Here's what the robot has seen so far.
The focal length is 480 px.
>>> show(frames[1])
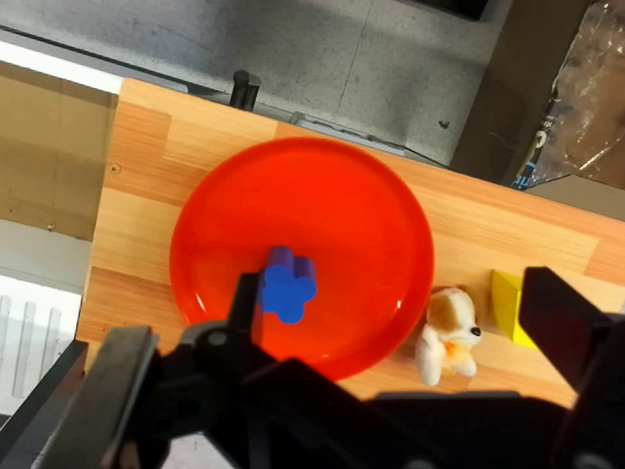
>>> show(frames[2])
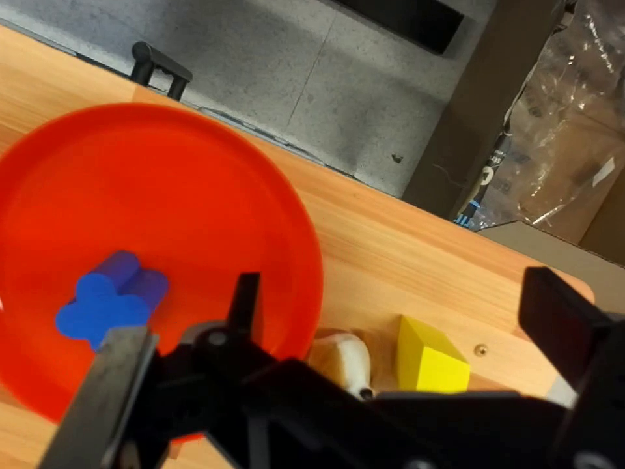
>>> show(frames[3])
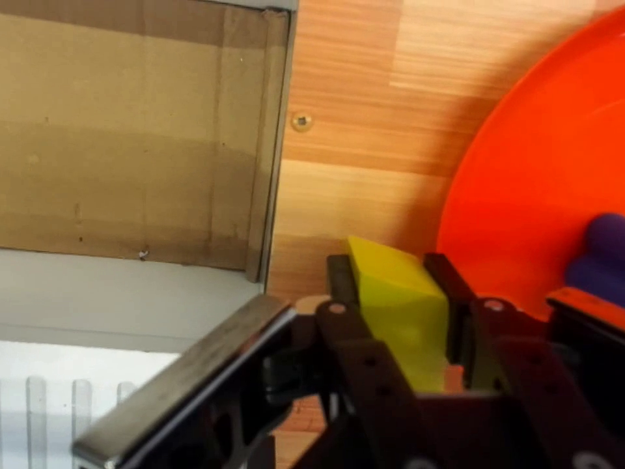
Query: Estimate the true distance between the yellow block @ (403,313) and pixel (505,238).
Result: 0.068 meters
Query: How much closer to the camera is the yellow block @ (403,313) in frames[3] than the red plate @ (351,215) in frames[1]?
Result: 0.192 meters
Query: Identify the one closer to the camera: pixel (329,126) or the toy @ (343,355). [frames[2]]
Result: the toy @ (343,355)
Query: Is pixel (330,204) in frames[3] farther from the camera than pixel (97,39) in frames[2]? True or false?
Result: false
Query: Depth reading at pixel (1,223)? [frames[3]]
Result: 0.276 meters
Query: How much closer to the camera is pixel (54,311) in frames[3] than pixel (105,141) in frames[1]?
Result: 0.196 meters
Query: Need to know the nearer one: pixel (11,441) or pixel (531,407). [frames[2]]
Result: pixel (531,407)
